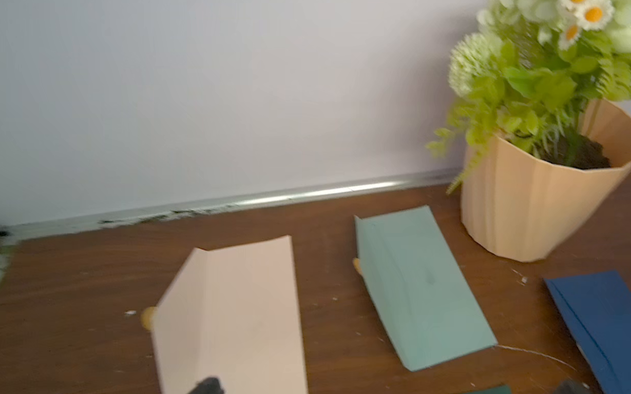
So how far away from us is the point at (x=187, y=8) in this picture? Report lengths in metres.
0.391
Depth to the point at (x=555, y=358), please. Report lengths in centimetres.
36.0
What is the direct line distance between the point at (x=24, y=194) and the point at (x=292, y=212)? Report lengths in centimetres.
34.0
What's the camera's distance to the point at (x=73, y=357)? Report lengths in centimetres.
43.7
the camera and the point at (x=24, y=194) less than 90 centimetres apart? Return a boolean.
true
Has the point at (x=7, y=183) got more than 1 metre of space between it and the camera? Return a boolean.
false
